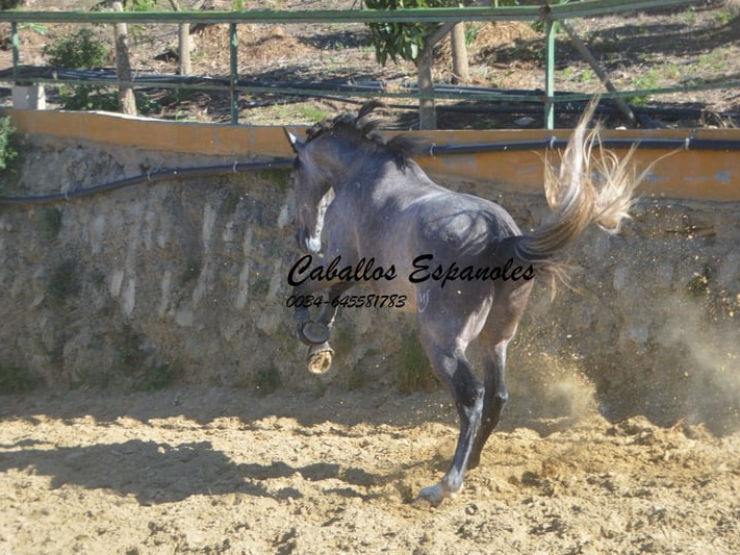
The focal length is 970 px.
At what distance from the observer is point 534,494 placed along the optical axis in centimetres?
543

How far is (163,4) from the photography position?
18.0 meters

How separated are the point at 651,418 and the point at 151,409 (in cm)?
400

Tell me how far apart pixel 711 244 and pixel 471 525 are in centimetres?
283

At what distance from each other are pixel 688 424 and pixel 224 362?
3.88 metres

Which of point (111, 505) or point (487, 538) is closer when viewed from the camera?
point (487, 538)

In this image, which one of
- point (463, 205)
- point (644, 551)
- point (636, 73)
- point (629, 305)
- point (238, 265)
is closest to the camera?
point (644, 551)

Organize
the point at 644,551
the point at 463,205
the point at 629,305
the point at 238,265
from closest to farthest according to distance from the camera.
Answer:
the point at 644,551, the point at 463,205, the point at 629,305, the point at 238,265

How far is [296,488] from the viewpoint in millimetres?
5766

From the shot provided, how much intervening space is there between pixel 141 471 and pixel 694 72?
742 cm

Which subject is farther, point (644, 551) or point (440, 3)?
point (440, 3)

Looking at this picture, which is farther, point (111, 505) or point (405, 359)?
point (405, 359)

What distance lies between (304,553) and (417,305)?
4.84 ft

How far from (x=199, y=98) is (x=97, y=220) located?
3.47 meters

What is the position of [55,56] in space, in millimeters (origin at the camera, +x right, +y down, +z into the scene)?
(-4318, -3031, 13305)

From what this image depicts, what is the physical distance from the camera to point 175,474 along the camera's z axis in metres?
6.26

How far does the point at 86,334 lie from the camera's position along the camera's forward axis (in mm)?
8856

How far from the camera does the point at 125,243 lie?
887 cm

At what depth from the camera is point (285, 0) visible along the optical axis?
698 inches

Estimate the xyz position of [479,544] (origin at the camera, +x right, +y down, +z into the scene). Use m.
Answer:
(0.53, 1.29, 4.69)

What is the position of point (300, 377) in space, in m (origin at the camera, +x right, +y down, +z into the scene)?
(-0.57, 0.81, 7.90)

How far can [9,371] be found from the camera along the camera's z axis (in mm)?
9031

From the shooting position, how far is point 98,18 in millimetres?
9112
